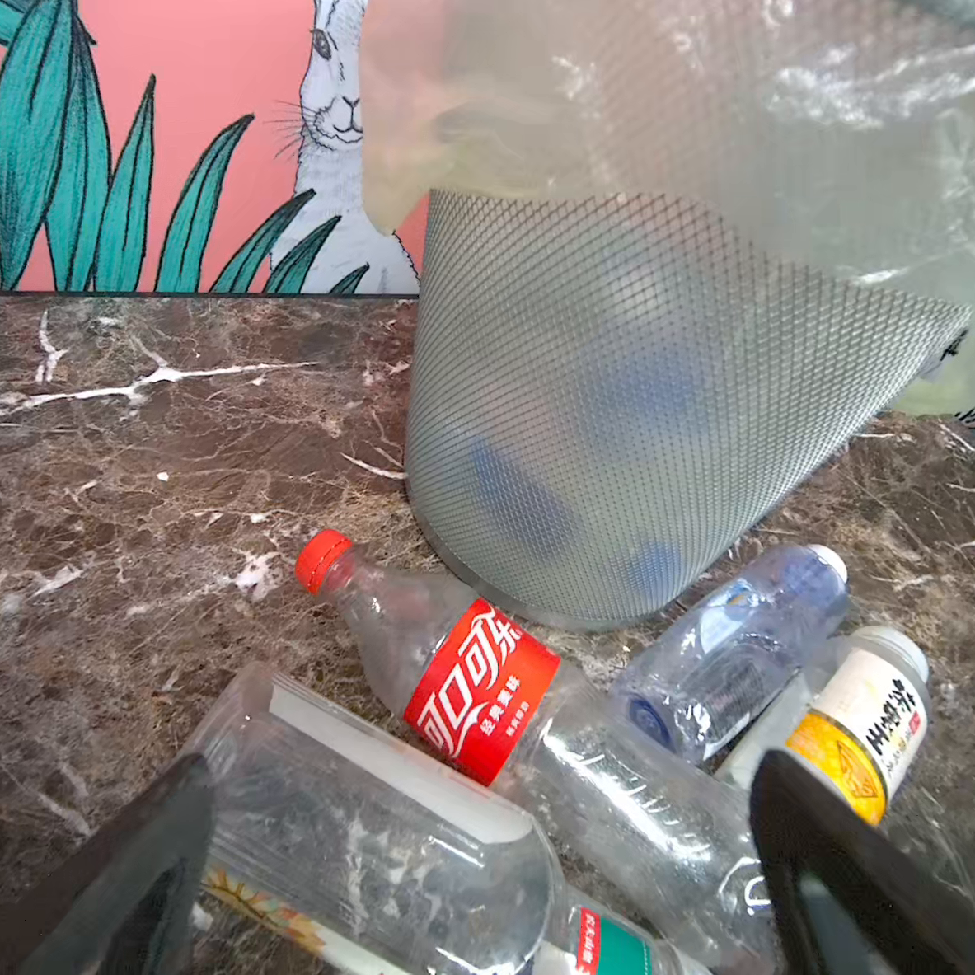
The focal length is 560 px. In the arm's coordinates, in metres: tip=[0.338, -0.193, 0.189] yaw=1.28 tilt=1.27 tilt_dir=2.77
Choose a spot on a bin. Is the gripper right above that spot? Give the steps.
Bin: at (644, 396)
Going straight down, the gripper lands at: (386, 916)
Offset right in the image ≈ 0.068 m
Offset up in the image ≈ 0.130 m
Image right, in the arm's axes = (cos(yaw), sin(yaw)) = (cos(1.28), sin(1.28)) = (0.287, 0.958)
Image up, in the arm's axes = (-sin(yaw), cos(yaw)) = (-0.958, 0.287)
Move = offset right · image right + offset up · image up = 0.068 · (0.287, 0.958) + 0.130 · (-0.958, 0.287) = (-0.105, 0.102) m
New position = tip + move = (0.338, -0.193) + (-0.105, 0.102) = (0.233, -0.091) m
Length of the move = √((-0.105)² + 0.102²) = 0.146 m
Lined up (within 0.02 m)? 0.146 ≥ 0.02, so no
